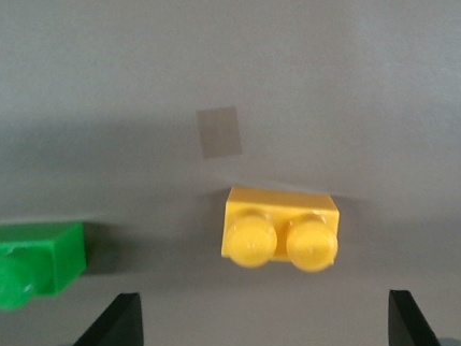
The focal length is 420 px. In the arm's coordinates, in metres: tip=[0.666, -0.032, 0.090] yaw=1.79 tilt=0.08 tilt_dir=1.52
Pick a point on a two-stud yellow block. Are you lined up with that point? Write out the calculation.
Two-stud yellow block: pixel (270, 226)
Spot straight below the gripper: (266, 253)
Error right in the picture: about 0.003 m
Error up in the picture: about 0.012 m
Picture right, in the arm's axes = (cos(yaw), sin(yaw)) = (cos(1.79), sin(1.79)) = (-0.217, 0.976)
Picture up, in the arm's axes = (-sin(yaw), cos(yaw)) = (-0.976, -0.217)
Move = error right * picture right + error up * picture up = 0.003 * (-0.217, 0.976) + 0.012 * (-0.976, -0.217) = (-0.012, 0.000) m
New position = tip + move = (0.666, -0.032) + (-0.012, 0.000) = (0.654, -0.032) m
Length of the move = sqrt((-0.012)^2 + 0.000^2) = 0.012 m
Lined up (within 0.02 m)? 0.012 < 0.02, so yes
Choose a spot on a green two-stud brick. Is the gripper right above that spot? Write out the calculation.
Green two-stud brick: pixel (4, 265)
Spot straight below the gripper: (266, 253)
Error right in the picture: about -0.127 m
Error up in the picture: about 0.001 m
Picture right, in the arm's axes = (cos(yaw), sin(yaw)) = (cos(1.79), sin(1.79)) = (-0.217, 0.976)
Picture up, in the arm's axes = (-sin(yaw), cos(yaw)) = (-0.976, -0.217)
Move = error right * picture right + error up * picture up = -0.127 * (-0.217, 0.976) + 0.001 * (-0.976, -0.217) = (0.027, -0.124) m
New position = tip + move = (0.666, -0.032) + (0.027, -0.124) = (0.693, -0.156) m
Length of the move = sqrt(0.027^2 + (-0.124)^2) = 0.127 m
Lined up (within 0.02 m)? 0.127 >= 0.02, so no
